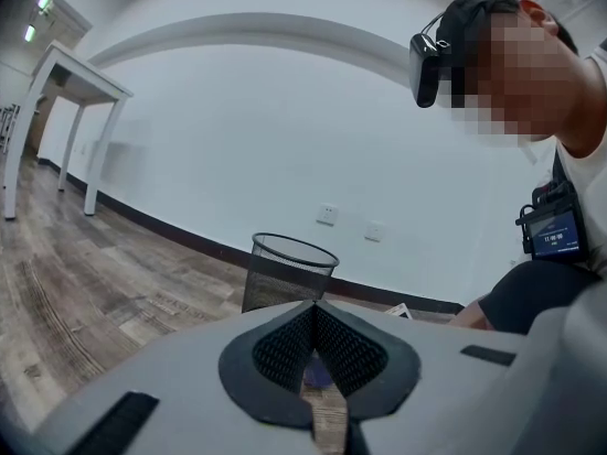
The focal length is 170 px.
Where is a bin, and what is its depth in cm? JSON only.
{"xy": [289, 269], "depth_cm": 34.2}
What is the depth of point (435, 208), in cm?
84.7
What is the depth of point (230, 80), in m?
0.763
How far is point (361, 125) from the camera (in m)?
0.807
